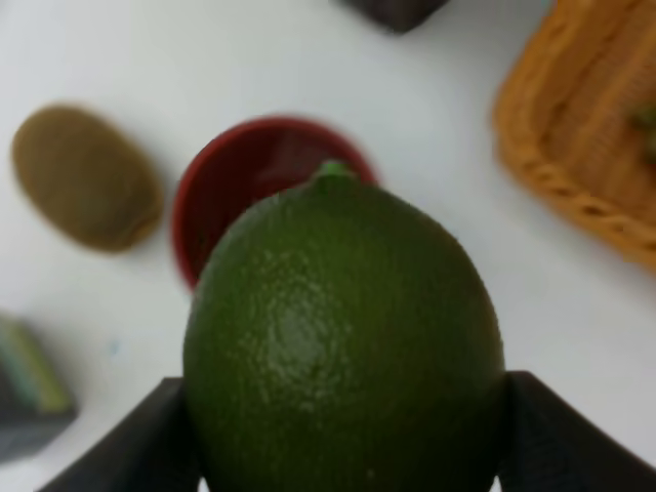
The photo places point (186, 236) at a depth of 25 cm.
The photo places the green fruit located at (343, 338) at a depth of 9 cm.
The photo places point (340, 407) at a depth of 9 cm.
The photo places point (249, 42) at a depth of 34 cm.
